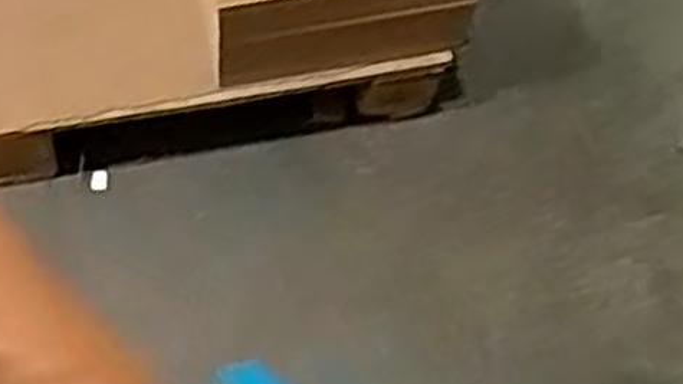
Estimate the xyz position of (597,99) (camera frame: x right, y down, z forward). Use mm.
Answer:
(354, -129, 1544)

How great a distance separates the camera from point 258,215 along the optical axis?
4.683ft

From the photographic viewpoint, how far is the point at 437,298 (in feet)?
4.566

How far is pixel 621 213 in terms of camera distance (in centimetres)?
148.9

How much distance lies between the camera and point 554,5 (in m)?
1.601

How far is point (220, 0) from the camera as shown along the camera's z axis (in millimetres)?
1146

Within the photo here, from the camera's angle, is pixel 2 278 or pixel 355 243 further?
pixel 355 243

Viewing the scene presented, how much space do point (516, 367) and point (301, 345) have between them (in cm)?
26.8

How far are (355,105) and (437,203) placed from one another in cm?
17.1

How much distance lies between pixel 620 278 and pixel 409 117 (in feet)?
1.142

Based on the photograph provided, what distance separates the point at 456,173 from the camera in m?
1.488

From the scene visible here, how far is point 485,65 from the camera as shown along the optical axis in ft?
5.090

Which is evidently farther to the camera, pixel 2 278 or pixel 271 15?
pixel 271 15

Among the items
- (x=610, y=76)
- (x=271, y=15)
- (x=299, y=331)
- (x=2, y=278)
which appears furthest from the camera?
(x=610, y=76)

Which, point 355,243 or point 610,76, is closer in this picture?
point 355,243

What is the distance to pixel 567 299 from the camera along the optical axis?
1.406 meters

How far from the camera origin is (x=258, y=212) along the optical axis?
4.687 feet

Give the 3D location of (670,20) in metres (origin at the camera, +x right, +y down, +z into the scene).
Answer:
(0.472, -0.247, 1.608)

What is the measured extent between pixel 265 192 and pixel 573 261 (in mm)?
410

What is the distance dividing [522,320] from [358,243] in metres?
0.226

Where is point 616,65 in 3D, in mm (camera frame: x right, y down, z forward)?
(387, -180, 1572)

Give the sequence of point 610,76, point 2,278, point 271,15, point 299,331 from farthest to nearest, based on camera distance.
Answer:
point 610,76 > point 299,331 > point 271,15 > point 2,278

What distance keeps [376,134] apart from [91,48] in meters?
0.409
